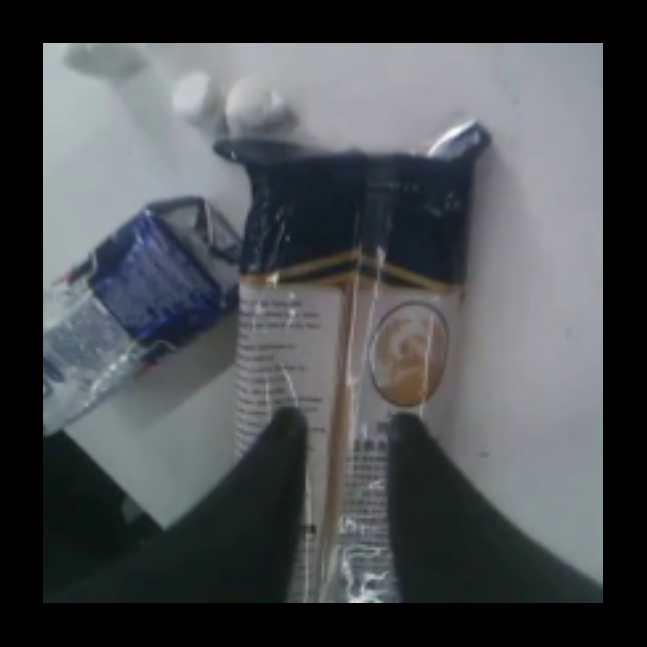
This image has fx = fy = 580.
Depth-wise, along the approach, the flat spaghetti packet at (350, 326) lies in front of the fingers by 9.1 cm.
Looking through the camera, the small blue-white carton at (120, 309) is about 19.9 cm away.
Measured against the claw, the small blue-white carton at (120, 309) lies left.
